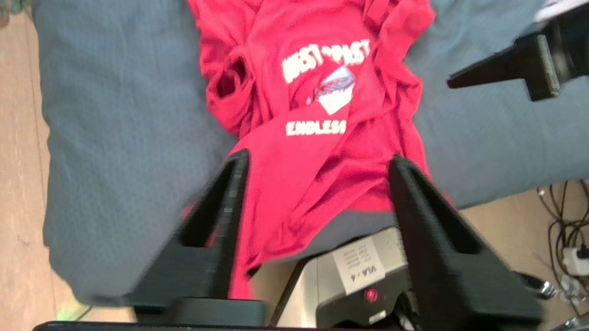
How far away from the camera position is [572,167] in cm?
44.5

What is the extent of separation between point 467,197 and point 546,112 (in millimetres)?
181

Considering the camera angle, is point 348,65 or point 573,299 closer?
point 348,65

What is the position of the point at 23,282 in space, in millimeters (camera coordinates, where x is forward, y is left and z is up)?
(675, 605, -252)

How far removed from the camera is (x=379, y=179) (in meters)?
0.335

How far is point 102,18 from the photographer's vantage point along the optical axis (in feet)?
1.042

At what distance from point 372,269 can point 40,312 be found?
2.445 feet

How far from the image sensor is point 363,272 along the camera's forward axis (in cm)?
65.9

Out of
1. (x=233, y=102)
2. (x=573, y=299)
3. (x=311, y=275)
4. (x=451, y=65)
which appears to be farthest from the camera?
(x=573, y=299)

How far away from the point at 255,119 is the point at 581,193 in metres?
1.322

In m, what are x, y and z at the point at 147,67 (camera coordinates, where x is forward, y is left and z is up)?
(0.317, 0.154, 0.108)

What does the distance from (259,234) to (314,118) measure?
127 millimetres

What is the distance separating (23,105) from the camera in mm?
762

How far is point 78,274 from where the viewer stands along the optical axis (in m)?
0.298

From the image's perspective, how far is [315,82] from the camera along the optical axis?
0.321 metres

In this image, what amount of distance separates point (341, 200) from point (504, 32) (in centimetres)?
38.4

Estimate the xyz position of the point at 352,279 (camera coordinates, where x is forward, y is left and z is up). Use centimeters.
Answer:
(65.3, -13.0, -23.9)

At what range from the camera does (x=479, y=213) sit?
999 mm

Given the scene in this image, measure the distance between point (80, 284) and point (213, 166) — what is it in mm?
176

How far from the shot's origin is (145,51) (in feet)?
1.050

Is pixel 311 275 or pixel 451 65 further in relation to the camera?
pixel 311 275

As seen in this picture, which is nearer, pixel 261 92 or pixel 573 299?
pixel 261 92

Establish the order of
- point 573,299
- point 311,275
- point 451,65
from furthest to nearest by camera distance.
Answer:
point 573,299 > point 311,275 > point 451,65
